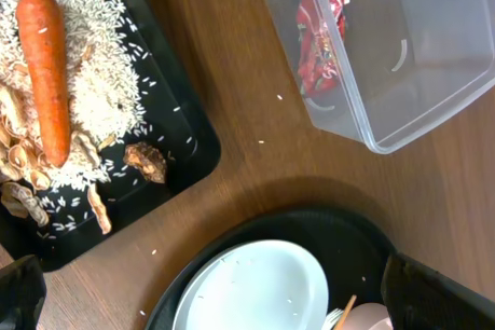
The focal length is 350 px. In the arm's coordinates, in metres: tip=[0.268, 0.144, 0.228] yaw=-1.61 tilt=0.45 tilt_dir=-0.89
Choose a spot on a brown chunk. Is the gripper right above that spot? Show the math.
Brown chunk: at (145, 159)
Spot straight below the gripper: (124, 145)
Offset right in the image ≈ 0.015 m
Offset up in the image ≈ -0.010 m
Image right, in the arm's axes = (cos(yaw), sin(yaw)) = (cos(-1.61), sin(-1.61)) = (-0.039, -0.999)
Image up, in the arm's axes = (-sin(yaw), cos(yaw)) = (0.999, -0.039)
Move = offset right × image right + offset up × image up = 0.015 × (-0.039, -0.999) + (-0.010) × (0.999, -0.039) = (-0.011, -0.015) m
Target = tip + move = (0.268, 0.144) + (-0.011, -0.015) = (0.257, 0.129) m
Distance to move = √((-0.011)² + (-0.015)²) = 0.019 m
Lined up (within 0.02 m)? 0.019 < 0.02, so yes
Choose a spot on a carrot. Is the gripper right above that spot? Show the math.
Carrot: at (39, 13)
Spot straight below the gripper: (124, 145)
Offset right in the image ≈ -0.060 m
Offset up in the image ≈ 0.103 m
Image right, in the arm's axes = (cos(yaw), sin(yaw)) = (cos(-1.61), sin(-1.61)) = (-0.039, -0.999)
Image up, in the arm's axes = (-sin(yaw), cos(yaw)) = (0.999, -0.039)
Move = offset right × image right + offset up × image up = -0.060 × (-0.039, -0.999) + 0.103 × (0.999, -0.039) = (0.105, 0.056) m
Target = tip + move = (0.268, 0.144) + (0.105, 0.056) = (0.373, 0.200) m
Distance to move = √(0.105² + 0.056²) = 0.119 m
Lined up (within 0.02 m)? 0.119 ≥ 0.02, so no
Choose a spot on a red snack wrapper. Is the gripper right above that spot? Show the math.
Red snack wrapper: at (317, 71)
Spot straight below the gripper: (124, 145)
Offset right in the image ≈ 0.161 m
Offset up in the image ≈ 0.067 m
Image right, in the arm's axes = (cos(yaw), sin(yaw)) = (cos(-1.61), sin(-1.61)) = (-0.039, -0.999)
Image up, in the arm's axes = (-sin(yaw), cos(yaw)) = (0.999, -0.039)
Move = offset right × image right + offset up × image up = 0.161 × (-0.039, -0.999) + 0.067 × (0.999, -0.039) = (0.061, -0.163) m
Target = tip + move = (0.268, 0.144) + (0.061, -0.163) = (0.329, -0.019) m
Distance to move = √(0.061² + (-0.163)²) = 0.174 m
Lined up (within 0.02 m)? 0.174 ≥ 0.02, so no
